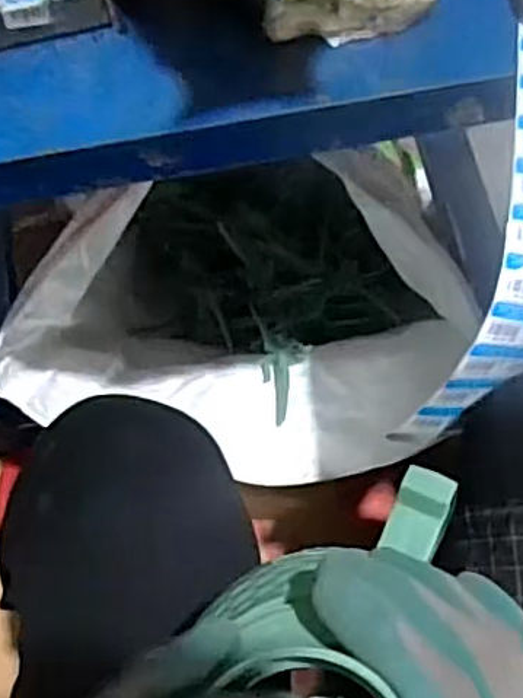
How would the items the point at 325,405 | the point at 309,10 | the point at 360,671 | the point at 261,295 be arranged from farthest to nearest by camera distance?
1. the point at 261,295
2. the point at 325,405
3. the point at 309,10
4. the point at 360,671

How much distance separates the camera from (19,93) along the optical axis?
498 millimetres

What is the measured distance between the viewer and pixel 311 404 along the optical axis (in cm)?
83.8

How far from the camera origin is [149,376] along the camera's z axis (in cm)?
89.0

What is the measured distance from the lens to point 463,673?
24.9 cm

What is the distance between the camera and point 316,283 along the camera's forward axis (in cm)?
97.1

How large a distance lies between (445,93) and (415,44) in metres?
0.03

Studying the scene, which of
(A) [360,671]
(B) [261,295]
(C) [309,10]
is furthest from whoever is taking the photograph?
(B) [261,295]

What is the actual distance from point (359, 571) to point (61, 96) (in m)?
0.34

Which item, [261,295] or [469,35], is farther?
[261,295]

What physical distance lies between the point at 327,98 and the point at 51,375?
419 millimetres

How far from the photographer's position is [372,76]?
0.49 metres

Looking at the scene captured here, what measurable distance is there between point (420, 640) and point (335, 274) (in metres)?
0.77

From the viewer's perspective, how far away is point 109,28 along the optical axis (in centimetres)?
51.0

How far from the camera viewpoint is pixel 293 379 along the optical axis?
86.4 cm

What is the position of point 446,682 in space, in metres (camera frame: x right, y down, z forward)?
(0.055, 0.098, 0.244)

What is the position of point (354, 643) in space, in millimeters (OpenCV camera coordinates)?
(28, 88, 249)

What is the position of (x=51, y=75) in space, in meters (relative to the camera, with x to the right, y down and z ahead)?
(-0.121, -0.158, 0.503)

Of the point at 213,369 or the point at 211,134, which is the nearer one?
the point at 211,134

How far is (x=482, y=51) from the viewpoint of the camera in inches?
19.52

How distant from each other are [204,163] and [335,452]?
345 millimetres

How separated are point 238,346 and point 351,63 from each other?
509 millimetres

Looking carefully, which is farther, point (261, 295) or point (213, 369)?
point (261, 295)
